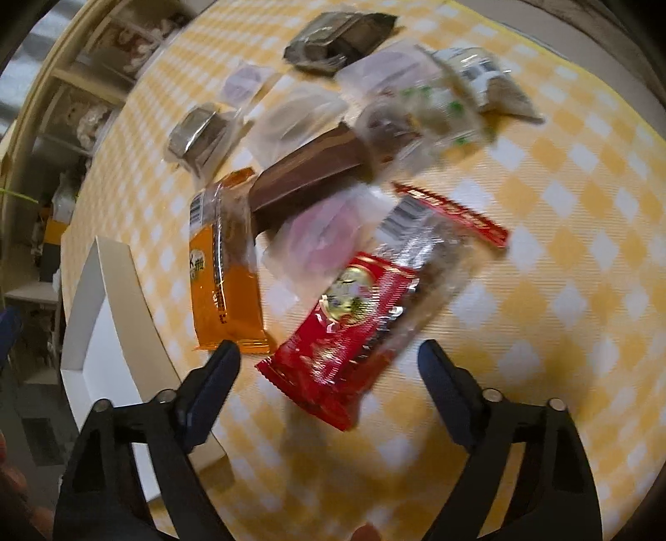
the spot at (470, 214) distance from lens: 101 millimetres.
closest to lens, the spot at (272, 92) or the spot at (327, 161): The spot at (327, 161).
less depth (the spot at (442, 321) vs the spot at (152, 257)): The spot at (442, 321).
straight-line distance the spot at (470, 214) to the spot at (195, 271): 164 millimetres.
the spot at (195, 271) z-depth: 155 millimetres.
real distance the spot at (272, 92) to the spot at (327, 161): 121 millimetres.
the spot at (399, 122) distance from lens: 123 millimetres.
